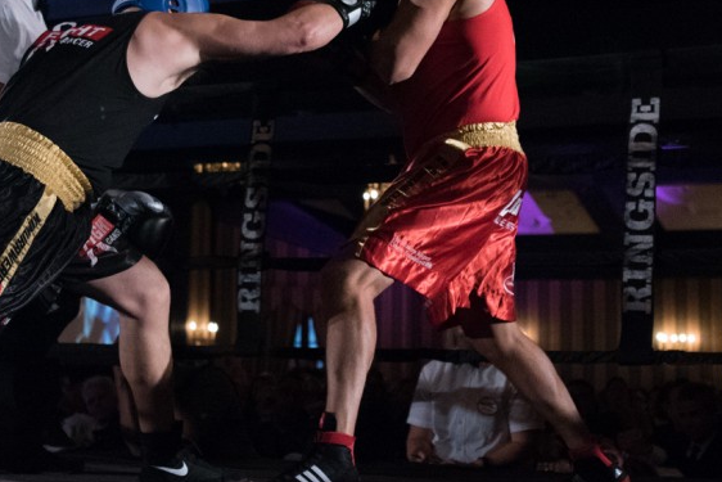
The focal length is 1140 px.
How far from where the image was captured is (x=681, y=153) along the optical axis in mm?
4237

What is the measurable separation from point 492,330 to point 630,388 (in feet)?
12.2

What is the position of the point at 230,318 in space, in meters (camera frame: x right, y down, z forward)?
(-1.22, 0.72, 10.65)

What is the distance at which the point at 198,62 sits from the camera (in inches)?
82.0

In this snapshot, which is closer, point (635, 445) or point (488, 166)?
point (488, 166)

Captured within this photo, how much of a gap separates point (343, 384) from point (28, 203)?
0.71 metres

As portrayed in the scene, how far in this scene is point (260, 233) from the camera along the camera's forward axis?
14.2ft

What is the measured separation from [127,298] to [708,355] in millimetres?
1893

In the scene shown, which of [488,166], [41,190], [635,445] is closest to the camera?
[41,190]

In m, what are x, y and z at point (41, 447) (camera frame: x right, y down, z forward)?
(-0.87, 0.57, 3.09)

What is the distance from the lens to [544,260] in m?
3.92

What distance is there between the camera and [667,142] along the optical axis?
4374 millimetres

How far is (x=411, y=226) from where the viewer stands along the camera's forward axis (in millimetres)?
2264

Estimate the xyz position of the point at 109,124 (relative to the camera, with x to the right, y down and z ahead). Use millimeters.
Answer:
(-459, -214, 2058)

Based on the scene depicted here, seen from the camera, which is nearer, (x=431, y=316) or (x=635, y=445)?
(x=431, y=316)

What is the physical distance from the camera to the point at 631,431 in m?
4.08

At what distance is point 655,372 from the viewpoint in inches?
456

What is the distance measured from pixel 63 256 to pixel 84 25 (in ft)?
1.46

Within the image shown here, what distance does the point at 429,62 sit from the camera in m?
2.46

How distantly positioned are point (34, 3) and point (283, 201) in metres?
7.99

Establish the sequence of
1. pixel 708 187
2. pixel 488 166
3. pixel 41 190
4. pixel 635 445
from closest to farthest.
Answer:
1. pixel 41 190
2. pixel 488 166
3. pixel 635 445
4. pixel 708 187

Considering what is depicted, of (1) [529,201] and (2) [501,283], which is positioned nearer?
(2) [501,283]

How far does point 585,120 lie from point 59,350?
124 inches
